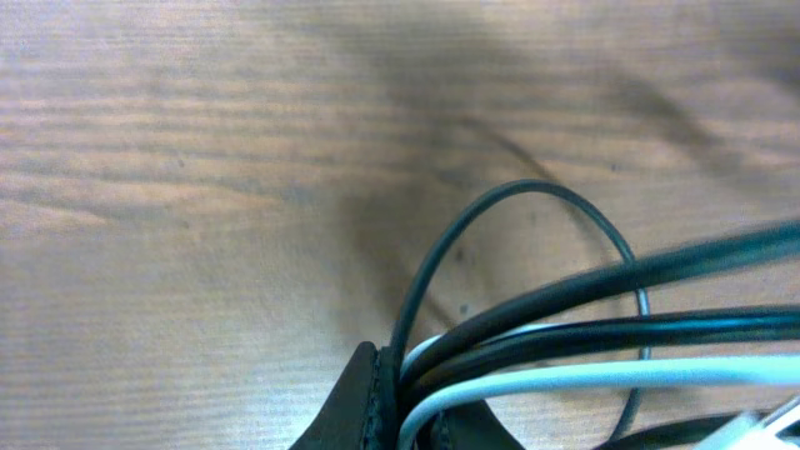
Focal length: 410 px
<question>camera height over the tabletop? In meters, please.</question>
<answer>0.202 metres</answer>
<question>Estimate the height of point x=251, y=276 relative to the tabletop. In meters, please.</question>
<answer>0.000 metres</answer>
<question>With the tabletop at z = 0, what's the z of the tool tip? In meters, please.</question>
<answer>0.102 metres</answer>
